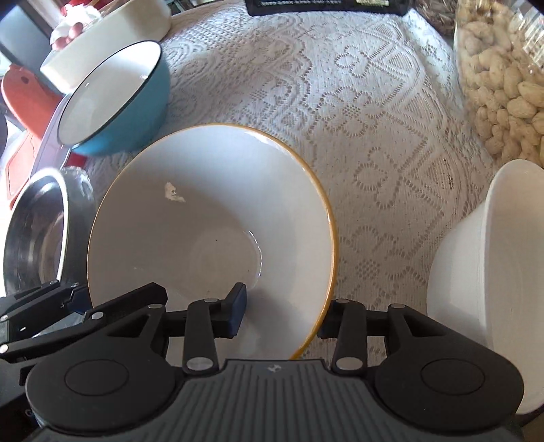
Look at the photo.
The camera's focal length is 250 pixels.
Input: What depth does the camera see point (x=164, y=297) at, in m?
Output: 0.134 meters
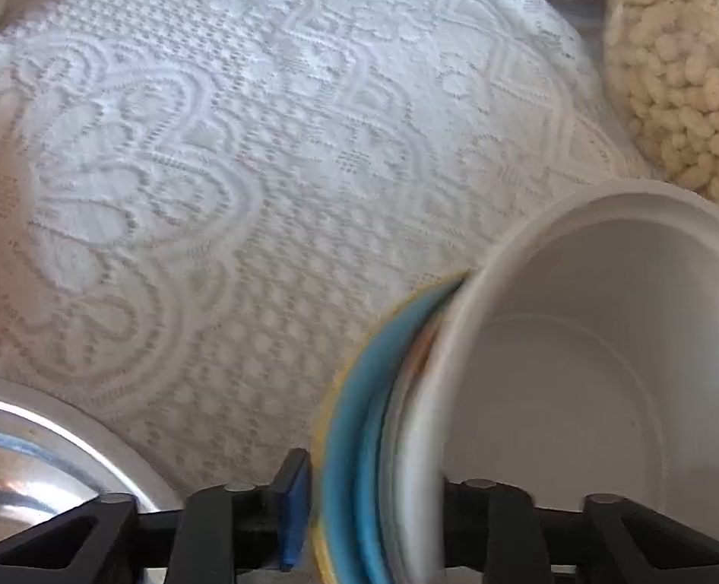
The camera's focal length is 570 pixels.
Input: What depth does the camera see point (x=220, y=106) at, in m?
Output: 0.287 meters
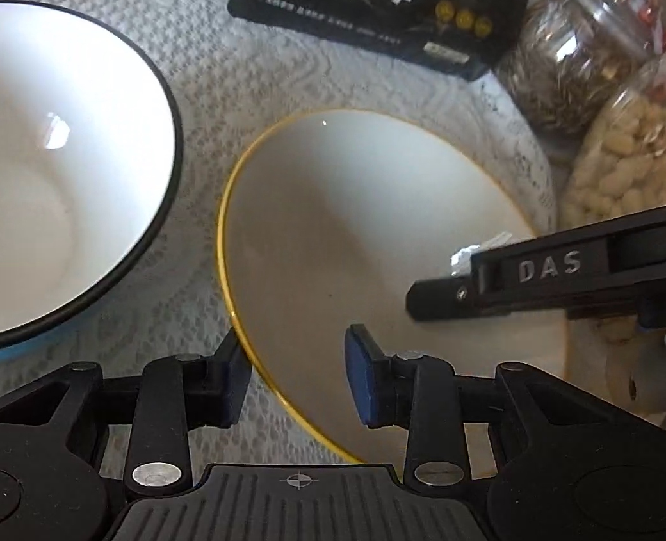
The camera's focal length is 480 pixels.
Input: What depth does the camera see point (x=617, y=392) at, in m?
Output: 0.295 meters
